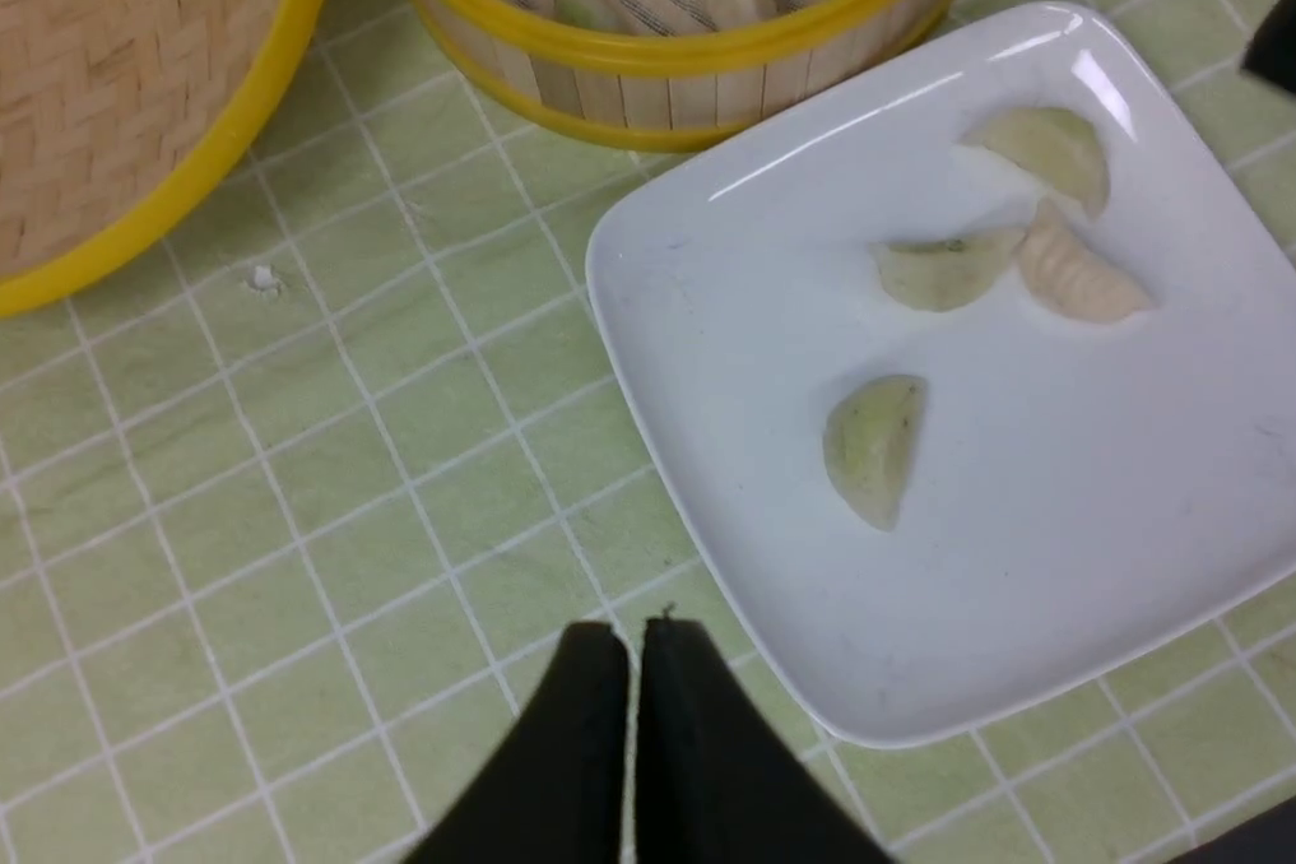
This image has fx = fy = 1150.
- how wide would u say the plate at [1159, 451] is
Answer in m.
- 0.238 m
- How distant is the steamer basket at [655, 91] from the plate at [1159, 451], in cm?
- 22.7 cm
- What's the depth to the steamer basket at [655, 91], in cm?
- 43.0 cm
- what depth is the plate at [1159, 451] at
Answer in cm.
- 42.0 cm
